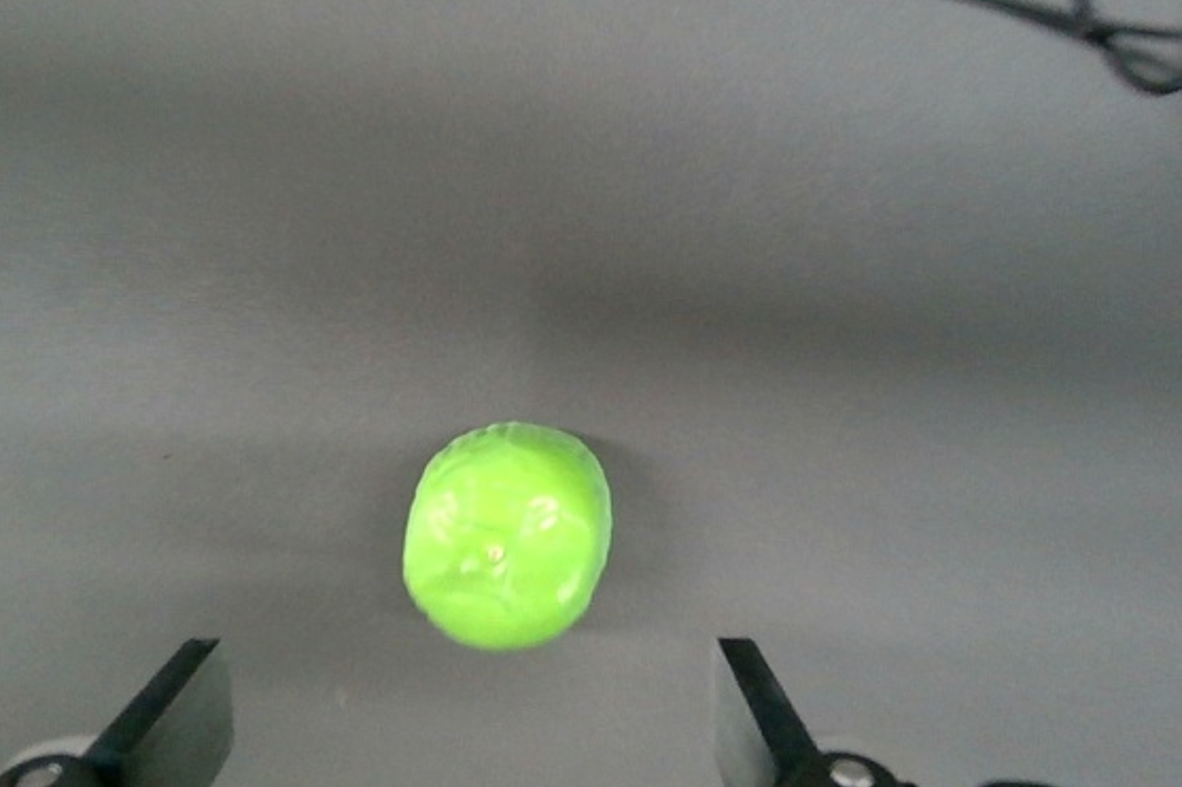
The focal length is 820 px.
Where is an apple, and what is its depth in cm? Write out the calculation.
Location: (508, 535)
Edges: (489, 650), (527, 422)
Size in the image = sqrt((527 - 489)^2 + (650 - 422)^2) = 231 px
Real size ≈ 7.1 cm
Depth = focal length * real size / size in the image = 820 * 7.1 / 231 = 25.2 cm
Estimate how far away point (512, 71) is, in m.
0.309
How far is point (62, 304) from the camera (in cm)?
31.5
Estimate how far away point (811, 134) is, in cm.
30.7
